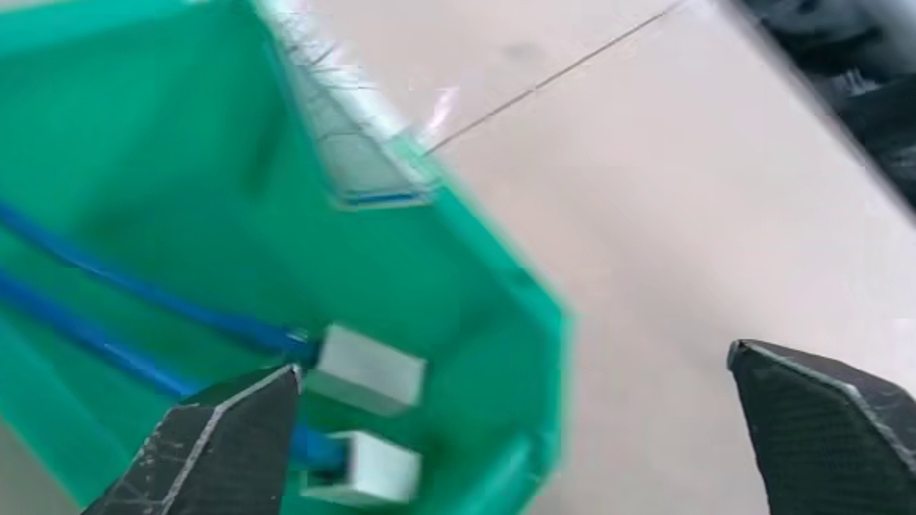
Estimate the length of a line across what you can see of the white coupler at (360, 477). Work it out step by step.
Physical size ≈ 2.3 cm
Opposite edges: (354, 507), (369, 435)
Size in pixels = √((369 - 354)² + (507 - 435)²) = 74 px
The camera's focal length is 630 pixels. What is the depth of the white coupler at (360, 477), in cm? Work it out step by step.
Depth = focal length × physical size / size in pixels = 630 × 2.3 / 74 = 19.6 cm
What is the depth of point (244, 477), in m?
0.077
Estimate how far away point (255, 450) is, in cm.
8.1
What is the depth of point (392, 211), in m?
0.198
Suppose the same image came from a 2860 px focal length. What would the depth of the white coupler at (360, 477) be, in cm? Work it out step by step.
Depth = focal length × physical size / size in pixels = 2860 × 2.3 / 74 = 88.9 cm
